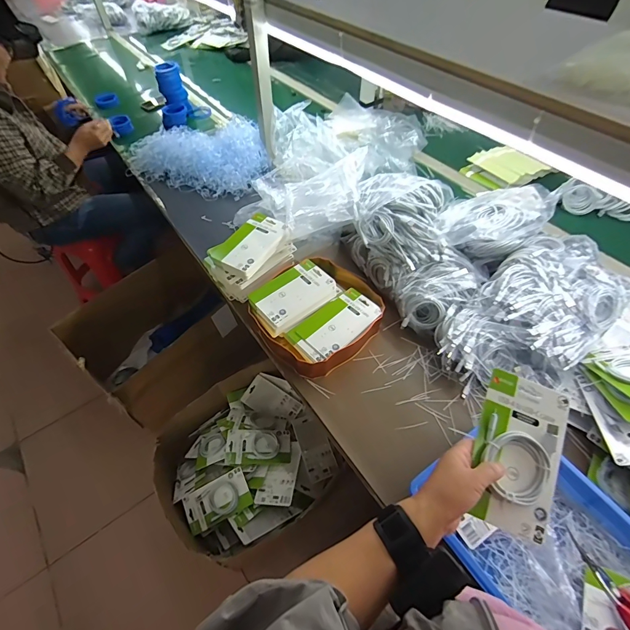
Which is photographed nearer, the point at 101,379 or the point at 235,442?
the point at 235,442

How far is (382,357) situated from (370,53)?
640 millimetres

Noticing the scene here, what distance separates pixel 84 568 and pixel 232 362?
83.8cm

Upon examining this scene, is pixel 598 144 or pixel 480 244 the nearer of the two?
pixel 598 144

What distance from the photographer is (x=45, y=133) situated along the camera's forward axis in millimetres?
1287

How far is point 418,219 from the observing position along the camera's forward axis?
2.534ft

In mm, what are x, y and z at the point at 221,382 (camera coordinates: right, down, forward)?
(-301, 218, 1125)

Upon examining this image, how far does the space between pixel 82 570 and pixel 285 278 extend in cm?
124.6

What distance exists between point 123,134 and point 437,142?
1291 millimetres

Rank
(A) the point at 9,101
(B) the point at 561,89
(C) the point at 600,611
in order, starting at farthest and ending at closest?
(A) the point at 9,101 > (B) the point at 561,89 > (C) the point at 600,611

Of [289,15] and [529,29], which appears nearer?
[289,15]

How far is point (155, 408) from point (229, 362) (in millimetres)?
302

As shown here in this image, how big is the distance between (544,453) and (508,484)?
0.058m

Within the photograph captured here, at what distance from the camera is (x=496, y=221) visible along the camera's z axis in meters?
0.721

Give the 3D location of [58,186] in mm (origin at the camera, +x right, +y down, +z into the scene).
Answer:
(-868, -436, 1185)

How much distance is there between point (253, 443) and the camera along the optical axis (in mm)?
1002

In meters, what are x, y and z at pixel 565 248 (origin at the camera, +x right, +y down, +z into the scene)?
(0.600, -0.158, 0.839)

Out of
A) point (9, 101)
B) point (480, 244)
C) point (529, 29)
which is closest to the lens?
point (480, 244)

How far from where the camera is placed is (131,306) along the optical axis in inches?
60.71

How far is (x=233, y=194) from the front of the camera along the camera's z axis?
1140 millimetres

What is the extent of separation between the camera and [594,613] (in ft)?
1.579

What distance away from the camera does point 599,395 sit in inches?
24.88

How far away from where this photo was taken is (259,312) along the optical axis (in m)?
0.769
